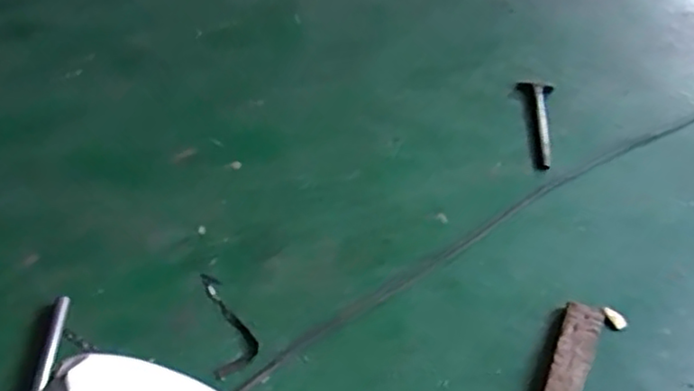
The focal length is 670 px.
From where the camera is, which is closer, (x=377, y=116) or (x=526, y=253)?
(x=526, y=253)

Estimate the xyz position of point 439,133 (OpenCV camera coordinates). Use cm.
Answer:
(24.0, -16.1, 177.8)

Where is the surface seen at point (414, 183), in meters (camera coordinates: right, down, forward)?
(0.160, -0.027, 1.628)

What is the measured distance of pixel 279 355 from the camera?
1.247m

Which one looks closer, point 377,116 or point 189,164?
point 189,164

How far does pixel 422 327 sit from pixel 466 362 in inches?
4.41

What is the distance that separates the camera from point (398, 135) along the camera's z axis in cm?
174.2

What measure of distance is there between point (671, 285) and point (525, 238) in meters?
0.327

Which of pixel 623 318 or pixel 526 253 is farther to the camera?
pixel 526 253

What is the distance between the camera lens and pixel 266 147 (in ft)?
5.661

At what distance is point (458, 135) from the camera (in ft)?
5.750

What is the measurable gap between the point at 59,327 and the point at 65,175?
546 mm

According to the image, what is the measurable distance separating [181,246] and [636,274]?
3.257 ft

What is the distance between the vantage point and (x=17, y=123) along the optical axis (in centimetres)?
179.0

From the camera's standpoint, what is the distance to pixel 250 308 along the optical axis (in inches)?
52.96

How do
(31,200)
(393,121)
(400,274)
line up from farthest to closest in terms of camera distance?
1. (393,121)
2. (31,200)
3. (400,274)

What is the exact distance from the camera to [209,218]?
148.5 centimetres

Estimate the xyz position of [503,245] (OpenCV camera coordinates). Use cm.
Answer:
(35.2, 11.3, 152.1)

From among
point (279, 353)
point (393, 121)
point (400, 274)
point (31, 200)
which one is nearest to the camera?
point (279, 353)

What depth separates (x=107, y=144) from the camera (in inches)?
68.88

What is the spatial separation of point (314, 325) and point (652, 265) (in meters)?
0.765

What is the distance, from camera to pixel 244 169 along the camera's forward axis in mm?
1655

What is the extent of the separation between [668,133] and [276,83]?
3.360ft
